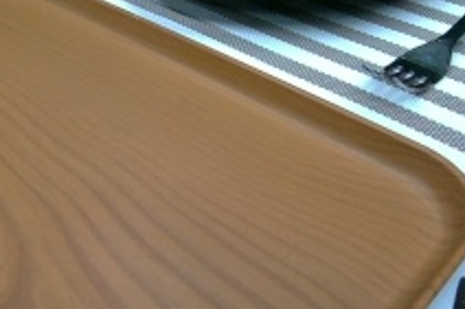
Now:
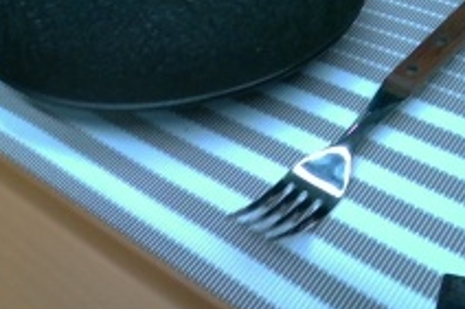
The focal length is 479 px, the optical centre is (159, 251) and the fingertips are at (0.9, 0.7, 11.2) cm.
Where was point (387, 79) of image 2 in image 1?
out of view
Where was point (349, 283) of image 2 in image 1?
[455, 129]
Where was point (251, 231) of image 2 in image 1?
[368, 93]
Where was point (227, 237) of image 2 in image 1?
[349, 96]
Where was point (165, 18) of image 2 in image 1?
out of view
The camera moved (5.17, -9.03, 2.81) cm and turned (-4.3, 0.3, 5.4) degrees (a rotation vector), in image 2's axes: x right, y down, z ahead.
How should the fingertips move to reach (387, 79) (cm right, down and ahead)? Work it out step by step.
In image 1: out of view, so can't triangulate
Depth ≈ 20.8 cm
Right of the camera = (x − centre x) × depth / focal length = (387 − 159) × 20.8 / 479 = 9.9 cm
Down from the camera = (y − centre y) × depth / focal length = (79 − 251) × 20.8 / 479 = -7.5 cm
From the fingertips = (right, down, depth) − fingertips = (9.9, -7.5, 20.8) − (0.9, 0.7, 11.2) = (9.0, -8.2, 9.6) cm
Between the fingers? no
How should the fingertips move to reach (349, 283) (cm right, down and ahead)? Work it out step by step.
In image 1: (455, 129)
Lens distortion: small
With the camera's turn undone = (455, 129) rotated by (4.3, -0.3, -5.4) degrees = (444, 62)
Shift in y = 62 − 283 = -221 px
Pixels from centre = 62 − 251 = -189 px
Depth = (focal length × move down − pixels from centre × move ahead) / shift = (479 × (-9.03) − (-189) × 2.81) / (-221) = (-4325.37 − (-531.09)) / (-221) = -3794.28 / (-221) = 17.2 cm
Right of the camera = (x − centre x) × depth / focal length = (349 − 159) × 17.2 / 479 = 6.8 cm
Down from the camera = (y − centre y) × depth / focal length = (283 − 251) × 17.2 / 479 = 1.1 cm
From the fingertips = (right, down, depth) − fingertips = (6.8, 1.1, 17.2) − (0.9, 0.7, 11.2) = (5.9, 0.4, 6.0) cm
Between the fingers? no
